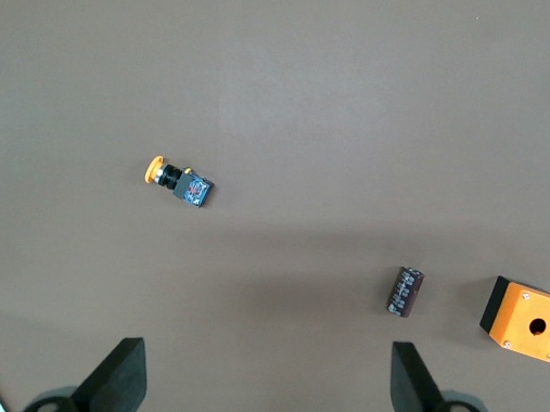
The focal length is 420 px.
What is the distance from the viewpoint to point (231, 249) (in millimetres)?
573

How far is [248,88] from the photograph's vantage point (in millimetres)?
545

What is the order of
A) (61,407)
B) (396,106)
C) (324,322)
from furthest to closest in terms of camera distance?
1. (324,322)
2. (396,106)
3. (61,407)

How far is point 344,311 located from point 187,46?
41.0cm

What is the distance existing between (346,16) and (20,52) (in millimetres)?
427

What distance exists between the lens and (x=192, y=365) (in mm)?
598

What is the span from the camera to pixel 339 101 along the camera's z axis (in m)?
0.539

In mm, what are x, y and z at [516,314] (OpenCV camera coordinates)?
(296, 134, 496)

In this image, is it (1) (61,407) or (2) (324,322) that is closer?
(1) (61,407)

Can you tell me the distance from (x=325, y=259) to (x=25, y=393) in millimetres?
470

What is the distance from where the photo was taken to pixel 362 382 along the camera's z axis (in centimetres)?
58.5

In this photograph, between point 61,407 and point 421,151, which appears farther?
point 421,151

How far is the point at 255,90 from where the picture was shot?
0.545 m

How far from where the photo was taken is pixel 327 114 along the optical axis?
21.34 inches

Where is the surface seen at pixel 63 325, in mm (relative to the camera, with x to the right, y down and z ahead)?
(-295, 167, 604)

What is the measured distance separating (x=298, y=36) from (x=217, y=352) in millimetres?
441

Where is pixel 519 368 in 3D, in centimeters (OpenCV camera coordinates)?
(34.1, 22.7, 56.7)

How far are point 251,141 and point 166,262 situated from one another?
0.661 ft

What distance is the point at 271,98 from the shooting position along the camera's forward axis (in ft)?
1.786

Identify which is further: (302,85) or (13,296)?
(13,296)

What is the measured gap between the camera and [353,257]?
0.563 metres

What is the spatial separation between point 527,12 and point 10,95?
68.1 centimetres

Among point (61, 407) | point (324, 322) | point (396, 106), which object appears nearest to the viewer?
point (61, 407)
